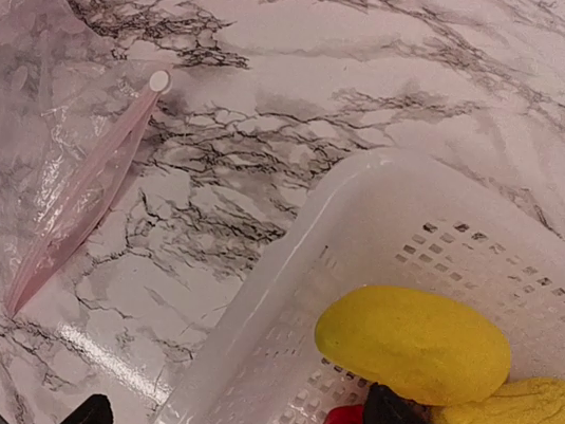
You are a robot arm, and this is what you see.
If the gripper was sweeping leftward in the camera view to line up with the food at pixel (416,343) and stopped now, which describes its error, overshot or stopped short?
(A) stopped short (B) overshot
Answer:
B
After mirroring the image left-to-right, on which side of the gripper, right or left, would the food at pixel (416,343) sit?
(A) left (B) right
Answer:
A
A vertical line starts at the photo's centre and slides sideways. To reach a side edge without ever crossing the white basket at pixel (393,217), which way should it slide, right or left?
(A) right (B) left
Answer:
B
